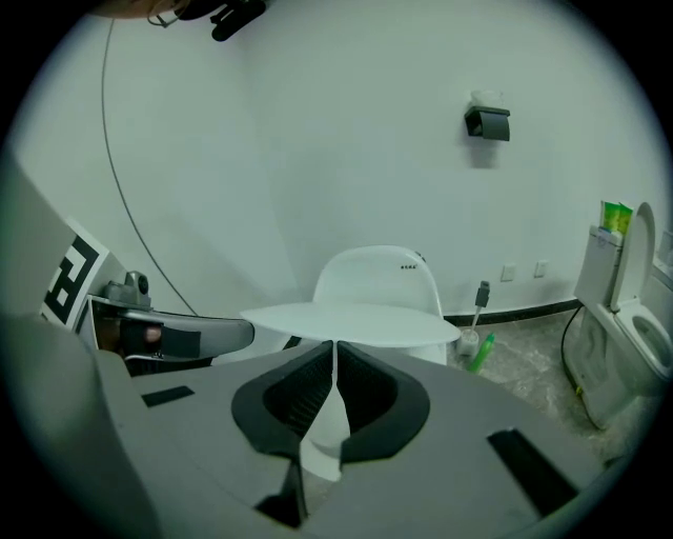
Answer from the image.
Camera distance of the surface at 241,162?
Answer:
632 mm
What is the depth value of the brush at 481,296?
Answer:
536 mm
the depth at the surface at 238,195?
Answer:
634 mm
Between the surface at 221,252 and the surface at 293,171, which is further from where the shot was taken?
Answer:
the surface at 293,171
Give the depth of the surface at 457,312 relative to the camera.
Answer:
760 mm
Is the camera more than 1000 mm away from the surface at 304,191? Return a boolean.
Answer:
false
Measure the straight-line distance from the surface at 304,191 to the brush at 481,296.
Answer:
968 mm
